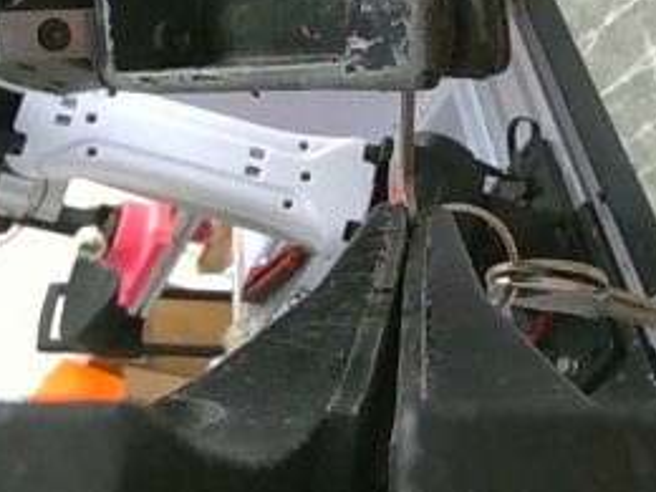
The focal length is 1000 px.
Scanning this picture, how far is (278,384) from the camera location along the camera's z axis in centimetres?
8.4

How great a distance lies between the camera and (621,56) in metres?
0.64

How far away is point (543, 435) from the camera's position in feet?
0.11

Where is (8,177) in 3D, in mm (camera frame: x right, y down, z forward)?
(-172, -39, 565)

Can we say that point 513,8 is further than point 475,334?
Yes

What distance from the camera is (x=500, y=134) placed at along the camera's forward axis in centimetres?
76.0

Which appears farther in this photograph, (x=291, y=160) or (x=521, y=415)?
(x=291, y=160)

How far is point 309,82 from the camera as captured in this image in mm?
143

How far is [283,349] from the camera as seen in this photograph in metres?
0.09

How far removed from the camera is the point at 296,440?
6.6 centimetres

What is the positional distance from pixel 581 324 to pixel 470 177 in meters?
0.11

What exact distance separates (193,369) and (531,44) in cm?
182.7

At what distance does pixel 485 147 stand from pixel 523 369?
27.76 inches

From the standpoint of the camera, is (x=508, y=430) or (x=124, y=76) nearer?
(x=508, y=430)

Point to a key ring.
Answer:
[563,283]

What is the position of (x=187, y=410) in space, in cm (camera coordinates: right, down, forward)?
(-1.0, 1.2, 7.8)

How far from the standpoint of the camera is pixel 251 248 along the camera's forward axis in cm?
124.2

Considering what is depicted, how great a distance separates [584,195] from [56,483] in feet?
2.09
